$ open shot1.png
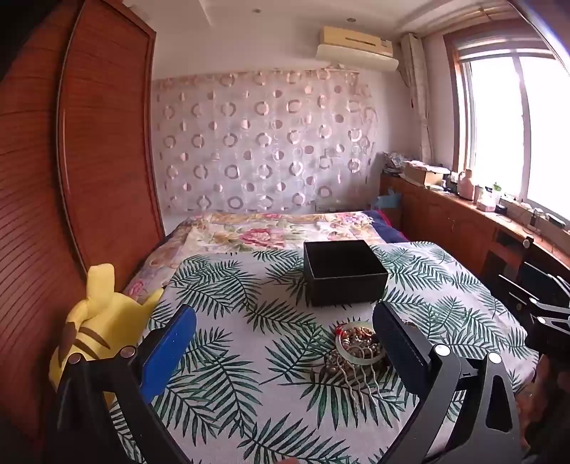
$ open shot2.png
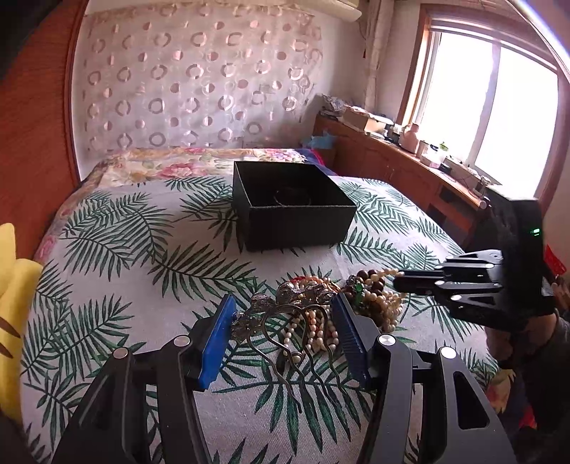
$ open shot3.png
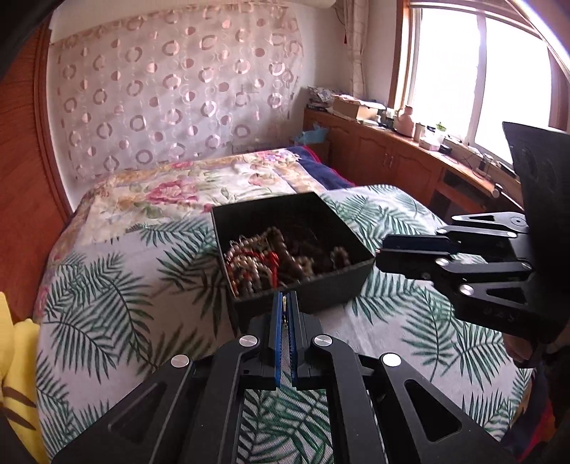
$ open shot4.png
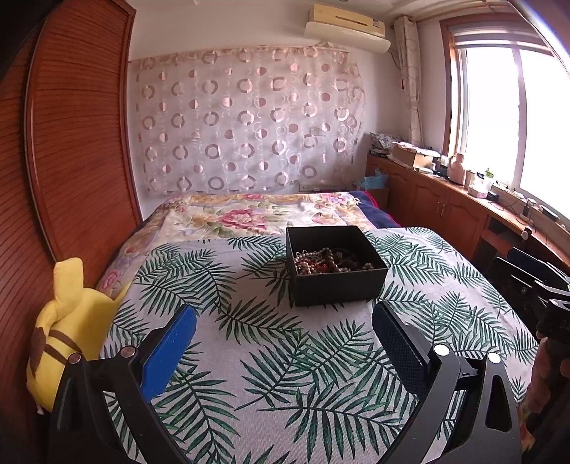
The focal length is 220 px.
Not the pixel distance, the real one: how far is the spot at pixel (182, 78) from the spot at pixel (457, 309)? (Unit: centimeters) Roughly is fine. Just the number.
233
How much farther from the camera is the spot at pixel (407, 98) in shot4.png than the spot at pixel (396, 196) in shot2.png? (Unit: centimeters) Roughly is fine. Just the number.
112
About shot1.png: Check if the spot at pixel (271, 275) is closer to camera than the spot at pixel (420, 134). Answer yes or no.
yes
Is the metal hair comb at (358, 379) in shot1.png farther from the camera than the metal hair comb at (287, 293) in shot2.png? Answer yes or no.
yes
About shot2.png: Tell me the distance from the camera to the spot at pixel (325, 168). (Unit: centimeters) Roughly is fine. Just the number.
130
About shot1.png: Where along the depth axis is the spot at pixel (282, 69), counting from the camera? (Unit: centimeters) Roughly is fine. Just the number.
164
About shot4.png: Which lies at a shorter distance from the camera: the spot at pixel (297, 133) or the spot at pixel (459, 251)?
spot at pixel (459, 251)
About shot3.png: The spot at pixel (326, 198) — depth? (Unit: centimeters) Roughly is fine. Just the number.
37
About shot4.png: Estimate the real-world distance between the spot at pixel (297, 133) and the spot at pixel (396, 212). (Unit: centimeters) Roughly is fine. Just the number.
117
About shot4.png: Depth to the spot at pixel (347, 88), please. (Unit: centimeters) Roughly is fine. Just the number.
170
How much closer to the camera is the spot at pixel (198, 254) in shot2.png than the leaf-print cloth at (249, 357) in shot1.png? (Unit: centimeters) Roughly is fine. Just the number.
3
